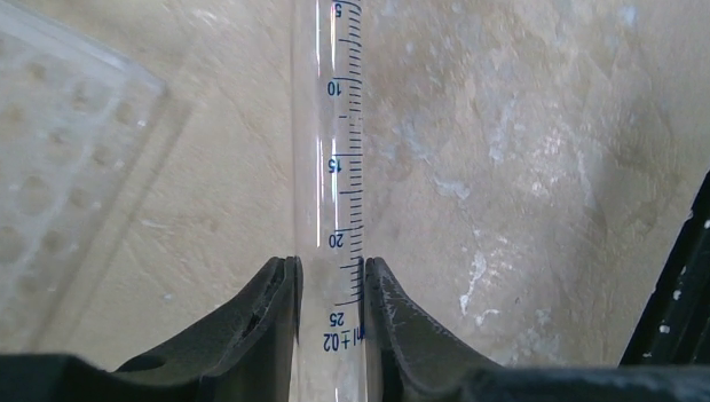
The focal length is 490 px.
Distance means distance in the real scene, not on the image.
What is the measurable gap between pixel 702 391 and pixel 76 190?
8.35 inches

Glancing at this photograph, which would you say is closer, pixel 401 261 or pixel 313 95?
pixel 313 95

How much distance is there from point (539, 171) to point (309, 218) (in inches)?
4.67

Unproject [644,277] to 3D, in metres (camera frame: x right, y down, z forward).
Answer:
(0.121, 0.032, 0.206)

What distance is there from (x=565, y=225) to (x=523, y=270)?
0.026m

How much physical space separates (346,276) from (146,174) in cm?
11.1

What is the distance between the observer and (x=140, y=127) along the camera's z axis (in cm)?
19.8

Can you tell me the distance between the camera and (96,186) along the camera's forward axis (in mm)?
196

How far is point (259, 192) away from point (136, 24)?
86 mm

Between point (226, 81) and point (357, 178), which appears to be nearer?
point (357, 178)

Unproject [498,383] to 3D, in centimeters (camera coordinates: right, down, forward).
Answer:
(0.9, 1.2, 3.3)

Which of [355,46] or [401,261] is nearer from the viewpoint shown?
[355,46]

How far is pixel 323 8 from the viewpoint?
0.406 feet

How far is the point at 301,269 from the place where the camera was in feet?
0.433

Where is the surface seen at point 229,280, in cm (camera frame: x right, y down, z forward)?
(-5.0, 3.1, 19.8)

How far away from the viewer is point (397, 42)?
0.205m

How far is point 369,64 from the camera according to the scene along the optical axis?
204 mm

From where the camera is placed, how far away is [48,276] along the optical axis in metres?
0.194

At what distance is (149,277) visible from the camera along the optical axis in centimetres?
19.7

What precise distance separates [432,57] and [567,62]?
0.192 feet

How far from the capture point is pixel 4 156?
19.5 cm
